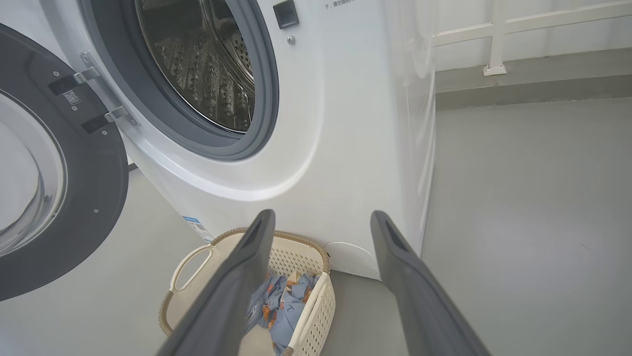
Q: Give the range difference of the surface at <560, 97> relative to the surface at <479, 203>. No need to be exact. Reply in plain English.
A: The surface at <560, 97> is 19 centimeters farther back.
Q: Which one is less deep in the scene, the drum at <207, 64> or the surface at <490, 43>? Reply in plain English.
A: The drum at <207, 64> is closer to the camera.
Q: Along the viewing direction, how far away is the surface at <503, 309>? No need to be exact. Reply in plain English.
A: Looks like 40 centimeters.
